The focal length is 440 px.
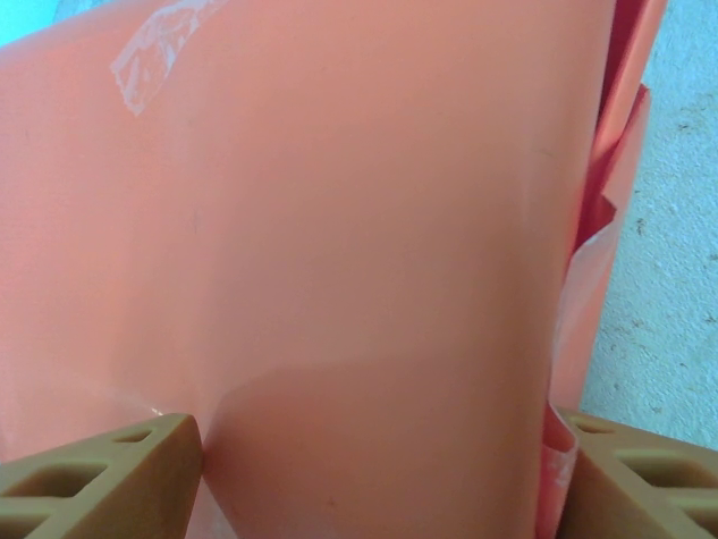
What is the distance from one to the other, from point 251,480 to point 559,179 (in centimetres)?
7.8

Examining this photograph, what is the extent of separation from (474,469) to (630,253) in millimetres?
79

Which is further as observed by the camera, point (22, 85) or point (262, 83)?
point (22, 85)

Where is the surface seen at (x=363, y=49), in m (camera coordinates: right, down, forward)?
(0.001, -0.044, 0.087)

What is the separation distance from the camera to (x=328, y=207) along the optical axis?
0.085 m

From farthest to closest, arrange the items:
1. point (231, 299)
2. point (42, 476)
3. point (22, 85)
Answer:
point (22, 85), point (231, 299), point (42, 476)

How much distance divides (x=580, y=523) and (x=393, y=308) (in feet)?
0.153

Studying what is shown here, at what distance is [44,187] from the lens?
129mm

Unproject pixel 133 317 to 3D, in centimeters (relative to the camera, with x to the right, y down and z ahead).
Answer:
(-5.5, 1.2, 10.8)

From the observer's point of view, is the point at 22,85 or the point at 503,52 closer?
the point at 503,52

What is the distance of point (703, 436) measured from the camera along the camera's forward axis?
0.104m

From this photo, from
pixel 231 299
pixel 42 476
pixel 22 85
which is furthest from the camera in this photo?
pixel 22 85

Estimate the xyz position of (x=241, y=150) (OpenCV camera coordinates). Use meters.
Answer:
(-0.025, -0.026, 0.095)

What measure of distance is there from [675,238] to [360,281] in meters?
0.086

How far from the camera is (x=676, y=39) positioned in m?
0.115

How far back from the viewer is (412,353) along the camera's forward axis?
0.074 metres

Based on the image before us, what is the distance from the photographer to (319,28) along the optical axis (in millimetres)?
92

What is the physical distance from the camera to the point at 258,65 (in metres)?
0.096

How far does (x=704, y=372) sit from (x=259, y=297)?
10.5 cm

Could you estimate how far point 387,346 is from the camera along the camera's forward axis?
0.248 feet

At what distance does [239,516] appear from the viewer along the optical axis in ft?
0.278

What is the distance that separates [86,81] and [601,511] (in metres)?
0.154
